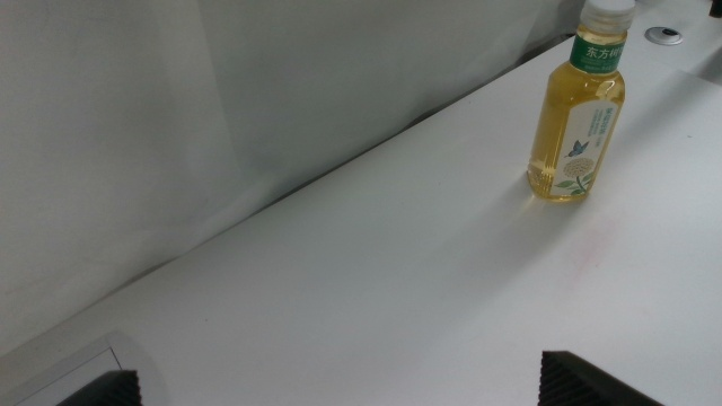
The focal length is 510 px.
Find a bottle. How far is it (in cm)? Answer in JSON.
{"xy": [575, 125], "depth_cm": 45.7}
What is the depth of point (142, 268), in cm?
47.9
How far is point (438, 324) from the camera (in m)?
0.429
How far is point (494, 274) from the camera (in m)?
0.450
